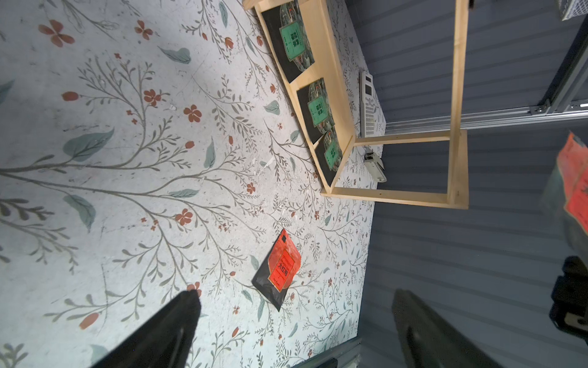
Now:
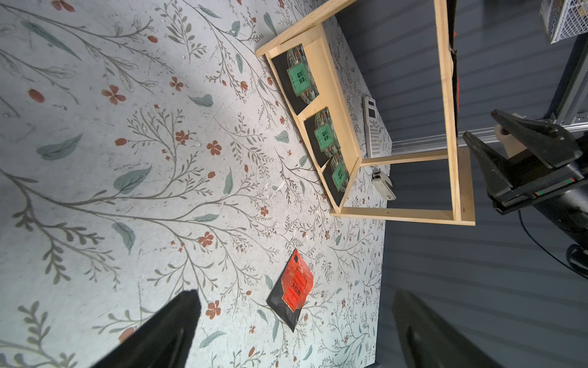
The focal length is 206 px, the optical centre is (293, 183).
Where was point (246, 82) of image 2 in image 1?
[232, 39]
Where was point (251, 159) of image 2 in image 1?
[236, 129]
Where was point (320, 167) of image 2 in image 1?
[312, 144]
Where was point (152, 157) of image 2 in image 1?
[115, 119]
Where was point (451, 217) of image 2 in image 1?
[444, 200]
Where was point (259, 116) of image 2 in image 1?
[246, 81]
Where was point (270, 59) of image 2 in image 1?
[260, 13]
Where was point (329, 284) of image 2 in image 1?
[316, 264]
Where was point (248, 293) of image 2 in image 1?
[232, 273]
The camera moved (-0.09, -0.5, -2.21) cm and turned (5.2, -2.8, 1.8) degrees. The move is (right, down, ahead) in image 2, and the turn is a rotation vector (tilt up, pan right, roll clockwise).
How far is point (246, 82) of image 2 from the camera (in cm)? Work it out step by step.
Match in image 1: (232, 39)
Lens distortion: small, but non-square pixels can throw off triangulation
Estimated depth ≈ 27.9 cm
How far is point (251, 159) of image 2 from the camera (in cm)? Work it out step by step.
Match in image 1: (236, 129)
Lens distortion: small
Corrected for the turn = (236, 129) rotated by (-5.2, 2.8, -1.8) degrees = (246, 151)
Parallax in y = 151 − 159 = -8 px, too small to triangulate
Estimated depth ≈ 28.0 cm
